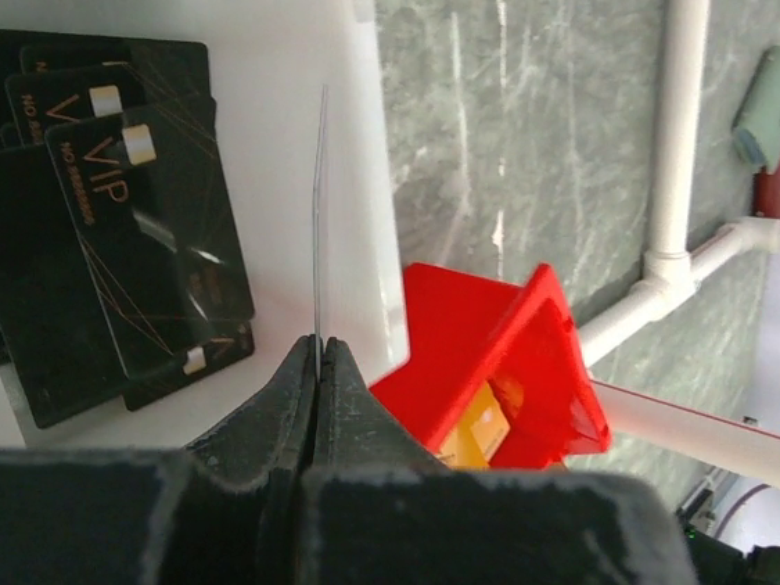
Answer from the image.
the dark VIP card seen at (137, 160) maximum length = 0.083 m
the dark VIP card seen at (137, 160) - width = 0.052 m
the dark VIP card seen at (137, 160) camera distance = 0.189 m
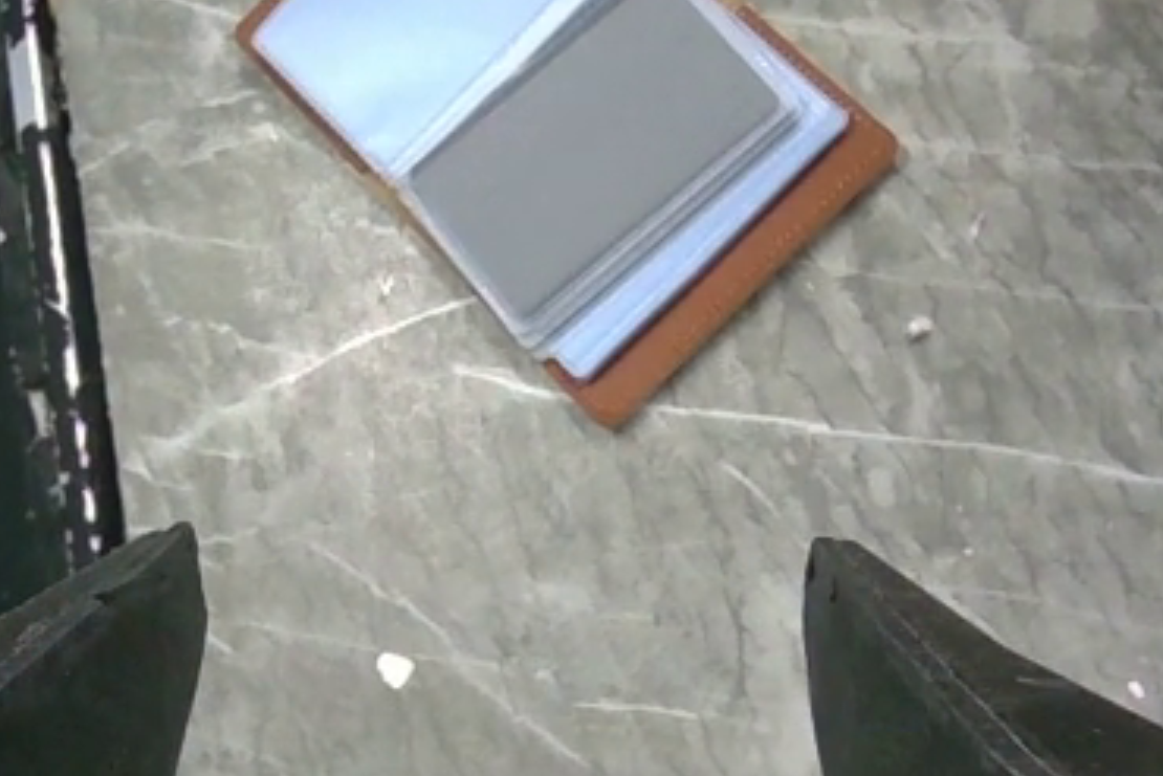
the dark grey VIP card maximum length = 0.088 m
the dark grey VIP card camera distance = 0.352 m
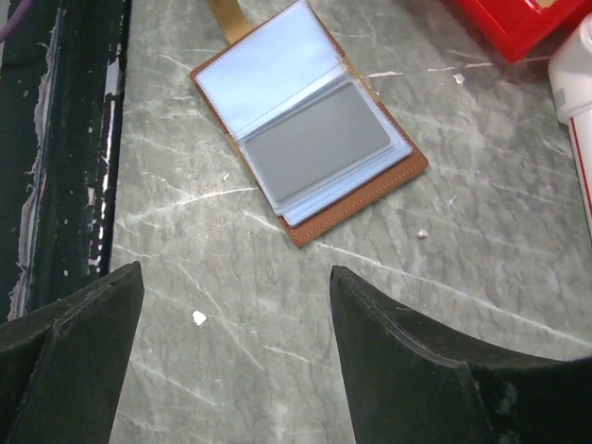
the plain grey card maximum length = 0.088 m
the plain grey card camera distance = 0.281 m
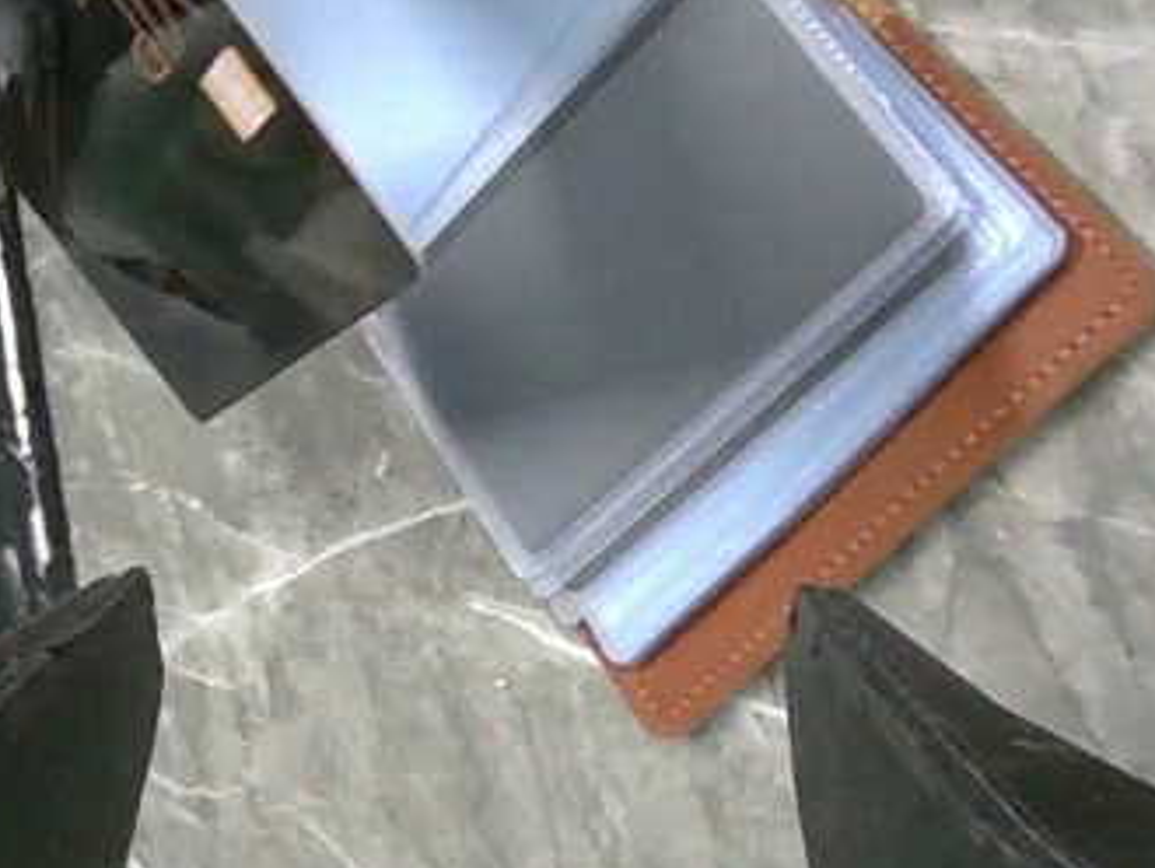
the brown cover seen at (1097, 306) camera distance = 0.204 m
